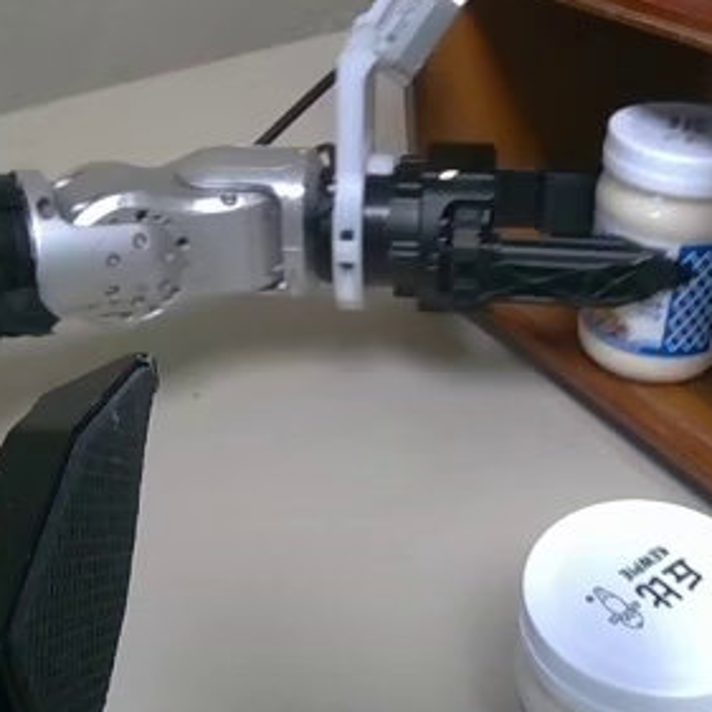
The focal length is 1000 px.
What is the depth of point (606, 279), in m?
0.315
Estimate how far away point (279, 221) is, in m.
0.340
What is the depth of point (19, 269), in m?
0.312
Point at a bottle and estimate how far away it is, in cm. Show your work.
Pixel: (680, 178)
Opposite edges: (646, 378), (691, 105)
Size in pixels = sqrt((691 - 646)^2 + (378 - 105)^2) = 277 px
Real size ≈ 8.9 cm
Distance = focal length * real size / size in pixels = 1000 * 8.9 / 277 = 32.1 cm
